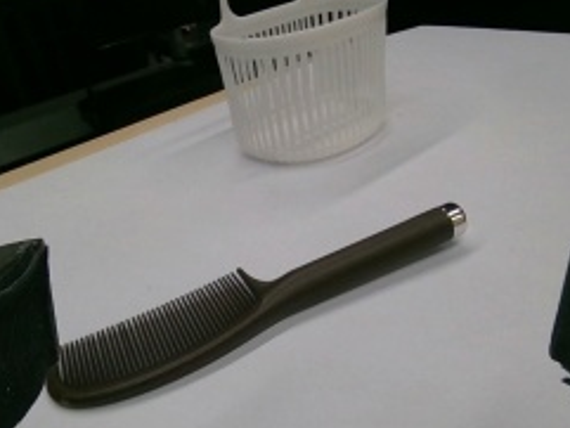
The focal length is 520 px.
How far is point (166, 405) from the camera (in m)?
0.214
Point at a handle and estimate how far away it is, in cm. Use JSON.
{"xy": [405, 242], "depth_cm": 25.9}
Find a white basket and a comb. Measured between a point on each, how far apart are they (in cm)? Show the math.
White basket: pixel (299, 50), depth ~ 33.0 cm
Comb: pixel (150, 348), depth ~ 23.4 cm
Gap across the image ~ 19.0 cm
Depth gap = 33.0 - 23.4 = 9.6 cm
Distance = sqrt(gap across the image**2 + depth gap**2) = sqrt(19.0**2 + 9.6**2) = 21.3 cm
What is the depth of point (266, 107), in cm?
36.2
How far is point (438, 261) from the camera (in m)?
0.269
